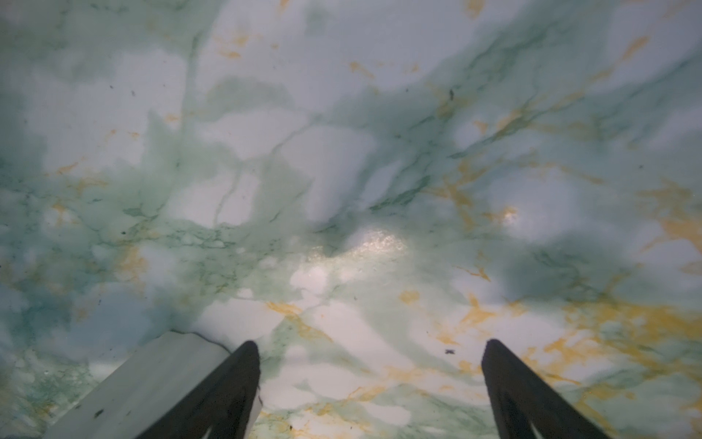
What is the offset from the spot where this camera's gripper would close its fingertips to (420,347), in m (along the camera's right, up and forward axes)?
(0.029, -0.013, 0.031)

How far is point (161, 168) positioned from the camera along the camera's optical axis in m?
0.117

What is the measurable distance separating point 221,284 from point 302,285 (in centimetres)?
4.9

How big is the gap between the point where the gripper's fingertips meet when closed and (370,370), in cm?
5.3

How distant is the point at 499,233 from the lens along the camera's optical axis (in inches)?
3.92

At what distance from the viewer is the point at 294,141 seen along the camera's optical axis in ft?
0.333

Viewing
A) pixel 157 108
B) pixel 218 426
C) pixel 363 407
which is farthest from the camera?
pixel 363 407

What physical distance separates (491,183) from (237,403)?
120mm

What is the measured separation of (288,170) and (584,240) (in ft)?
0.397

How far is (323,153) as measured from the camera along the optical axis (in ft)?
0.332

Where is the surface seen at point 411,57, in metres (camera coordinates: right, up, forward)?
(0.017, 0.051, 0.084)

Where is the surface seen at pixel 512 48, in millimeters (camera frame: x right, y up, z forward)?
(48, 50, 79)

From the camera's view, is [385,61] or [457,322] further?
[457,322]

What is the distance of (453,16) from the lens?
3.10 inches

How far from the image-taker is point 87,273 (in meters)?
0.152

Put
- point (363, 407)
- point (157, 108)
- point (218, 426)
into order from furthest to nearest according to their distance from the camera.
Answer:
point (363, 407)
point (157, 108)
point (218, 426)

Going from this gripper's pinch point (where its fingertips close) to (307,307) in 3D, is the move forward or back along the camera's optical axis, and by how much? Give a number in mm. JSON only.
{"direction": "forward", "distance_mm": 36}

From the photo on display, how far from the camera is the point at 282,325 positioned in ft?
0.456

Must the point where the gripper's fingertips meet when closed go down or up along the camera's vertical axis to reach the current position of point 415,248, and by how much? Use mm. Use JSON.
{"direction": "up", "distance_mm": 37}

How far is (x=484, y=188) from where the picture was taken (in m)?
0.095

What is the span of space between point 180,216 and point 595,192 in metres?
0.181

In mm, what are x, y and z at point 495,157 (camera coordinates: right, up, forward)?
(48, 20, 90)

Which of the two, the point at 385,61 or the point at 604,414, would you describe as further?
the point at 604,414

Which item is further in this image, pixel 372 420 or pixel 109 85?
pixel 372 420

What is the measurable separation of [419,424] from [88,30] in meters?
0.243

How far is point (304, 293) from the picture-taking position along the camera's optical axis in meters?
0.128

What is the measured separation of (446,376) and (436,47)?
0.467ft
